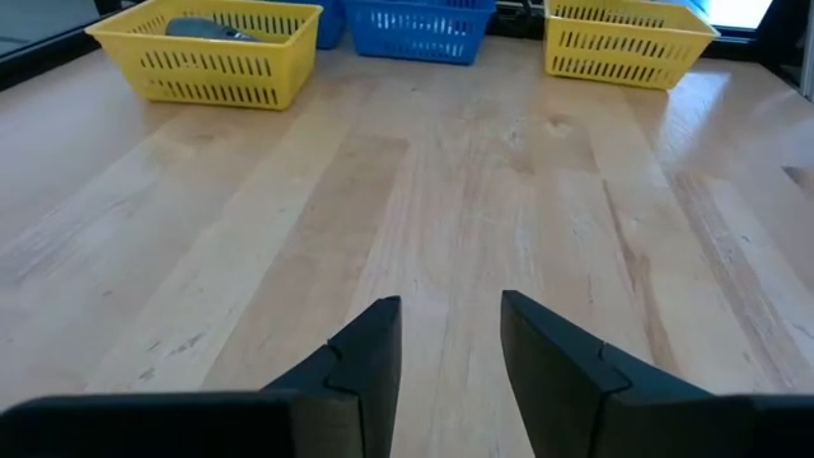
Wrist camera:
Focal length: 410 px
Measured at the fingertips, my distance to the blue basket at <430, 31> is 0.38 m.
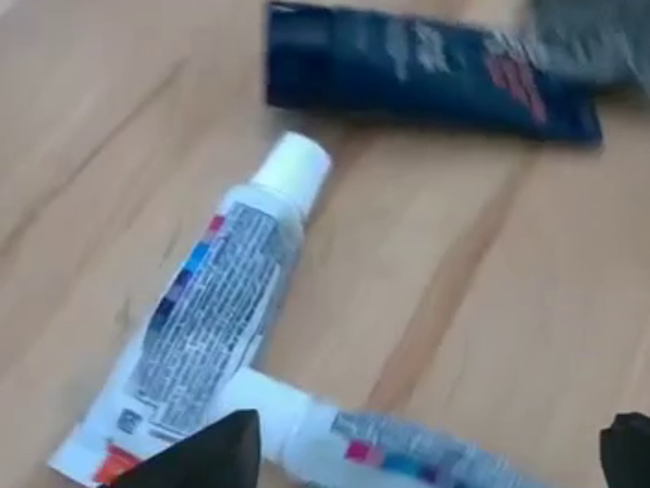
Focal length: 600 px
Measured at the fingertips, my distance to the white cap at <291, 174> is 0.08 m.
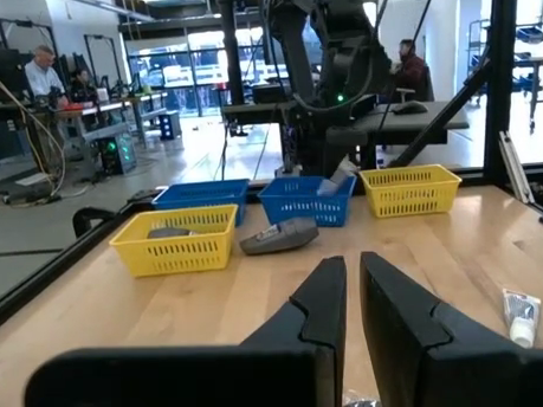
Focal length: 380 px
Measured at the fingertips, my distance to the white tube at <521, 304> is 0.34 m.
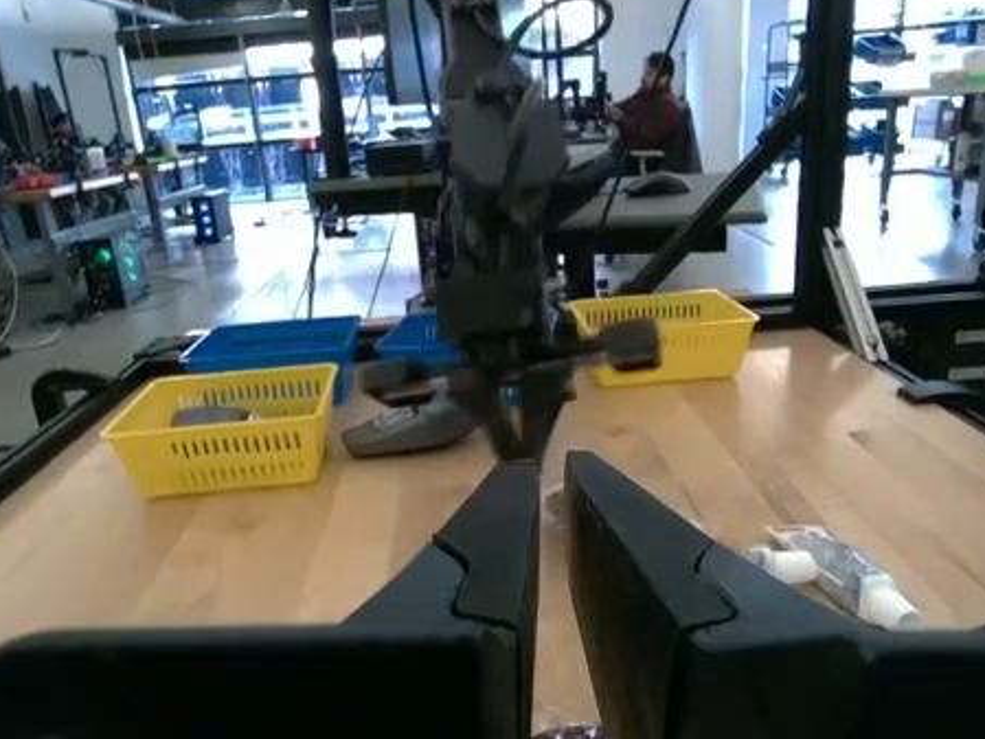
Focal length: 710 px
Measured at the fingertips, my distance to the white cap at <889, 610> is 0.29 m.
